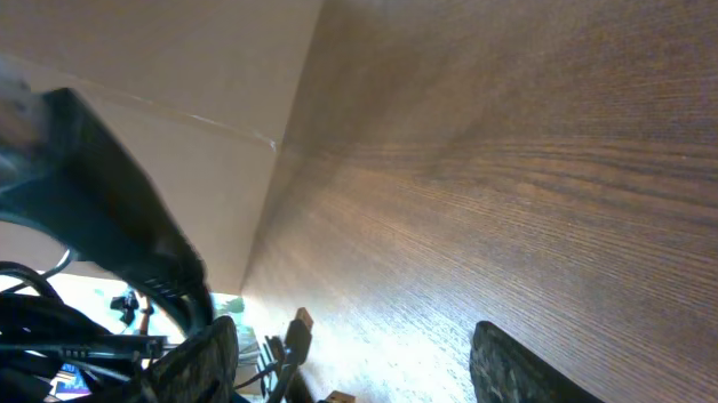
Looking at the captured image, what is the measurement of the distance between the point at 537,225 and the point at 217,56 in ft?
2.70

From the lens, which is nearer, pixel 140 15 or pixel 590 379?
pixel 590 379

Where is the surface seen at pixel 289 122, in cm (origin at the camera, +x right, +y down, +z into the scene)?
(-17.1, -19.5, 91.5)

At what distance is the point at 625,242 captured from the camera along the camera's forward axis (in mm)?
198

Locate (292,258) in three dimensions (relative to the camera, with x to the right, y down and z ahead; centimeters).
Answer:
(-11.9, 10.2, 66.0)

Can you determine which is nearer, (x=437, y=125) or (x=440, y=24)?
(x=437, y=125)

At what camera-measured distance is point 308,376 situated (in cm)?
49.5

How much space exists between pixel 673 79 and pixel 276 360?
563mm

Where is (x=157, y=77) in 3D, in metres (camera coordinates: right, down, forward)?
(-0.440, -0.272, 0.802)

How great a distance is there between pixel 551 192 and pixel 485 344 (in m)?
0.19

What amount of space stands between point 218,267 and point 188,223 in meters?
0.14

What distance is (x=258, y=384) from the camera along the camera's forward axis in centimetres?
53.6

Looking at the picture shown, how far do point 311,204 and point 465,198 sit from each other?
1.198 ft

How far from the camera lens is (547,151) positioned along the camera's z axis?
255 millimetres

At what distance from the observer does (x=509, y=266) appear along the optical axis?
259 mm

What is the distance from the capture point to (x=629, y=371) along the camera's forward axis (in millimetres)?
183

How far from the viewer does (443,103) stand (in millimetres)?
375

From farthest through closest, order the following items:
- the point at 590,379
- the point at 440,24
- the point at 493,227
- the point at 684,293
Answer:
the point at 440,24
the point at 493,227
the point at 590,379
the point at 684,293

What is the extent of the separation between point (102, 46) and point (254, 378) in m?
0.72

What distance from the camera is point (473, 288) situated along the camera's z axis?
28.2 cm

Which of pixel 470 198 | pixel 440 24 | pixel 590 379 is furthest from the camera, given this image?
pixel 440 24

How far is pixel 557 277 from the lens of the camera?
0.23 metres
